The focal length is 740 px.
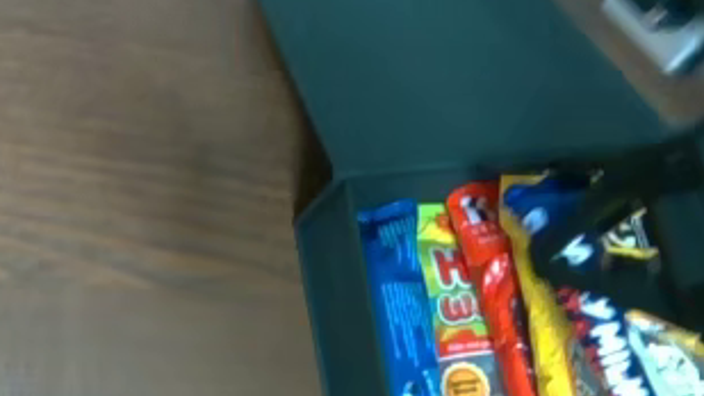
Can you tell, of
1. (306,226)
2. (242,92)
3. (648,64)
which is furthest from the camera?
(648,64)

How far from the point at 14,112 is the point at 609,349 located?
32.5cm

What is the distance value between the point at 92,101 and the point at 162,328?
133 millimetres

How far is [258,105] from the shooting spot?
43.4 cm

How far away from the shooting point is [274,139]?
43.1 centimetres

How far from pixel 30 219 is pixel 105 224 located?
1.53 inches

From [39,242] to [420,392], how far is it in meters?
0.208

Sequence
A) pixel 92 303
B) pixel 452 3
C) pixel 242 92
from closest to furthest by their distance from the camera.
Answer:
1. pixel 92 303
2. pixel 242 92
3. pixel 452 3

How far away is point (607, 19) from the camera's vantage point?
1.787 feet

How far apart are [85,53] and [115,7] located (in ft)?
0.116

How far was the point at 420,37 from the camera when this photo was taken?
1.489ft

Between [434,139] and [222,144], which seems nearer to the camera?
[434,139]

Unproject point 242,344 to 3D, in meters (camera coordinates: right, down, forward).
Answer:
(-0.059, 0.078, 0.391)

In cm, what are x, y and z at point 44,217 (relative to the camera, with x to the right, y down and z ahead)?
(-16.2, 1.0, 37.4)

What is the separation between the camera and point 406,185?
0.376 meters

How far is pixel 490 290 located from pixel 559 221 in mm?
95

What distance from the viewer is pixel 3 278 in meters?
0.359

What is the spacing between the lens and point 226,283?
397 mm

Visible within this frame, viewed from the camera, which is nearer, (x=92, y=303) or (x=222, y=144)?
(x=92, y=303)

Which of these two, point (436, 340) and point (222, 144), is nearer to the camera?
point (436, 340)

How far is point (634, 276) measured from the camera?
285 mm

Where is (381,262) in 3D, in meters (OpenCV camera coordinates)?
(0.014, 0.034, 0.389)

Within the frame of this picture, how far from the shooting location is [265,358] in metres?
0.393
